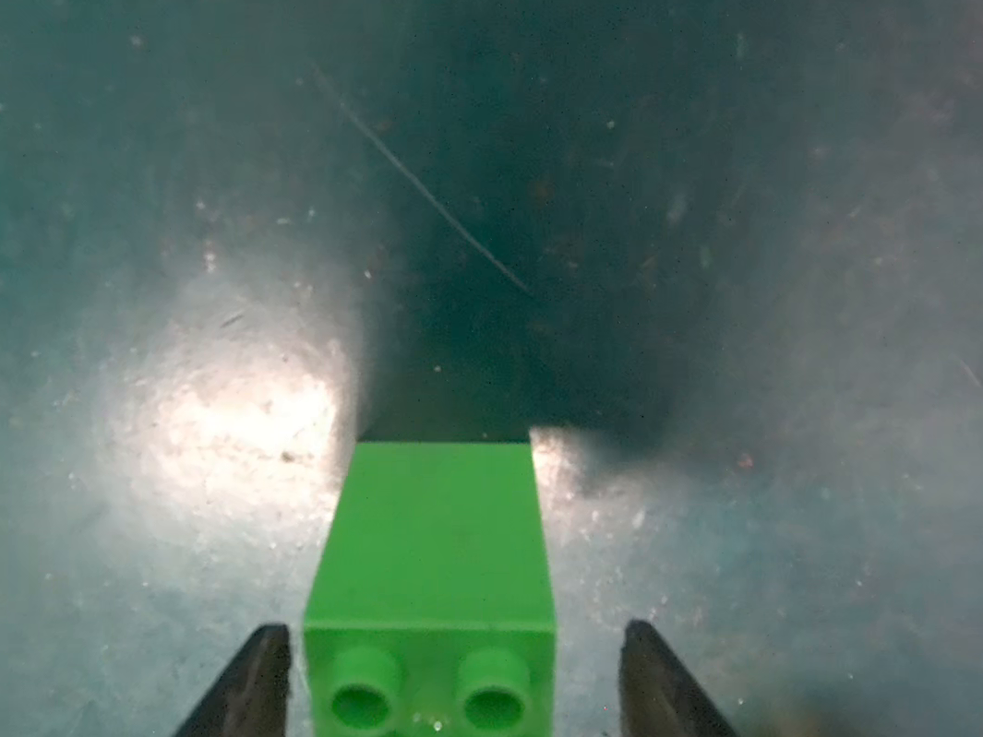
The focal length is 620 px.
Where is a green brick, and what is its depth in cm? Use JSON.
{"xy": [431, 618], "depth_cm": 7.8}
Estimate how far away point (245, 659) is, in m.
0.084
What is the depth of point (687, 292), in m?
0.102
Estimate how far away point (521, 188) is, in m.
0.098
